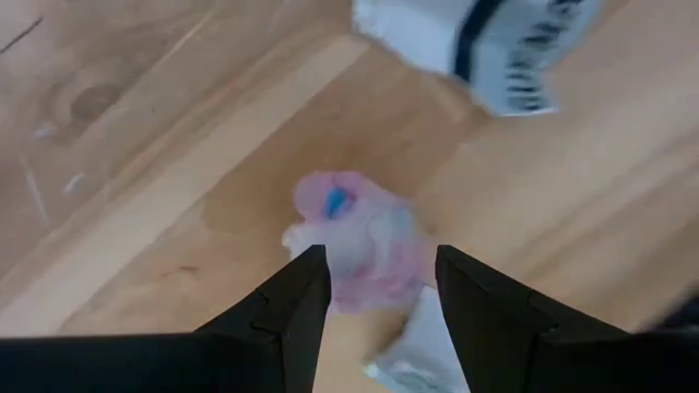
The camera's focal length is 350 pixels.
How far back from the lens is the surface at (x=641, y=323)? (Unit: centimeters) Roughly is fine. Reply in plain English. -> The depth of the surface at (x=641, y=323) is 18 centimeters.
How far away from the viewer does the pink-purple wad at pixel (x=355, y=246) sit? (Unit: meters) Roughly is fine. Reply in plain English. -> The distance from the camera to the pink-purple wad at pixel (x=355, y=246) is 0.12 meters.
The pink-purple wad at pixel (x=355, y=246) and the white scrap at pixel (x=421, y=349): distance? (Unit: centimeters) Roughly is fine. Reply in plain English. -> The vector from the pink-purple wad at pixel (x=355, y=246) to the white scrap at pixel (x=421, y=349) has a length of 7 centimeters.
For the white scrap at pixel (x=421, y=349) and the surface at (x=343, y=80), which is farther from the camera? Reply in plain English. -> Depth comparison of the white scrap at pixel (x=421, y=349) and the surface at (x=343, y=80): the farther is the white scrap at pixel (x=421, y=349).
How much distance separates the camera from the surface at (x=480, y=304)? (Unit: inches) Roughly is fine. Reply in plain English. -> Along the camera's viewing axis, the surface at (x=480, y=304) is 3 inches out.
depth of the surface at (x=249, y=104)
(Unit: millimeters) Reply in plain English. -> The camera sees the surface at (x=249, y=104) at a depth of 132 millimeters.
